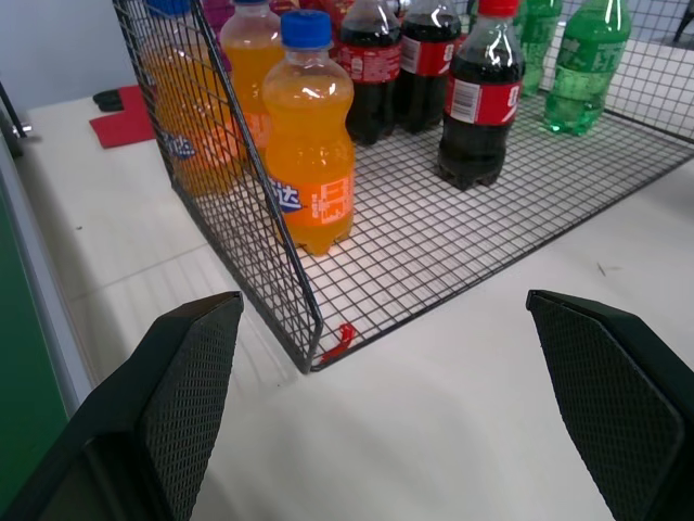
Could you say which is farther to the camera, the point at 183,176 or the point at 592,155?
the point at 592,155

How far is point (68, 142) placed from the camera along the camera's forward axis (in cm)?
46.3

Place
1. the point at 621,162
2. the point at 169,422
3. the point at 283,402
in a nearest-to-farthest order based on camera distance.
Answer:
the point at 169,422, the point at 283,402, the point at 621,162

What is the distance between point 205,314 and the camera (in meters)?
0.082

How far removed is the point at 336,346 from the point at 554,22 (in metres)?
0.469

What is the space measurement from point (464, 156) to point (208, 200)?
0.216 metres

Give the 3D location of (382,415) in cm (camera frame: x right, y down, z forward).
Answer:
(1.9, 8.0, 22.6)

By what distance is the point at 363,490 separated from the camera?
198 millimetres

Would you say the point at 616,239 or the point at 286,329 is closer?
the point at 286,329

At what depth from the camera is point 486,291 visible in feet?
0.961

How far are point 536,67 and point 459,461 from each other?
1.618 feet

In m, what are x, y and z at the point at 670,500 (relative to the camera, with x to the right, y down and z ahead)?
(0.047, 0.034, 0.061)

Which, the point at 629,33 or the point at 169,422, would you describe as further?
the point at 629,33

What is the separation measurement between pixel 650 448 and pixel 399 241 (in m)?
0.276

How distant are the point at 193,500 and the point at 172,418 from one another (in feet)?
0.056

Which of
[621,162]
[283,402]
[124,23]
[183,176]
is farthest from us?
[621,162]

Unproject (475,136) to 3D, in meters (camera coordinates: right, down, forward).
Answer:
(0.106, -0.106, 0.350)

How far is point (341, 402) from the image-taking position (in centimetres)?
23.1

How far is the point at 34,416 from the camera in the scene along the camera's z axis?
0.150 meters

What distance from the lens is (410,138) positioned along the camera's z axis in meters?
0.463

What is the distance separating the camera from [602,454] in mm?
75

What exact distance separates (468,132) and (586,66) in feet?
0.576

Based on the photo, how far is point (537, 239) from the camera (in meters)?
0.336
